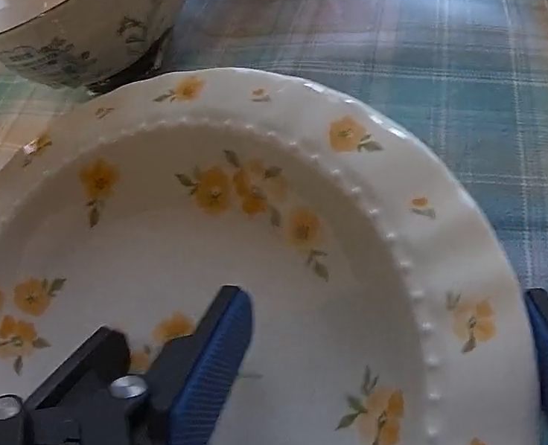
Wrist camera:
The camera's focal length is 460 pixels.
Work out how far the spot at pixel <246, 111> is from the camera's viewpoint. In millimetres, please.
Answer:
140
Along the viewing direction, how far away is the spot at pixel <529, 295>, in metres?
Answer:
0.098
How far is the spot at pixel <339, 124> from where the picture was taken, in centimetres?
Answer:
12.9
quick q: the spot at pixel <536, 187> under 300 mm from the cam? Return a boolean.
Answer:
true
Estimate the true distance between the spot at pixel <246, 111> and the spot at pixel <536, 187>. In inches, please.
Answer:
4.0
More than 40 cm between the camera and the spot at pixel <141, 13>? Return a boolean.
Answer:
false
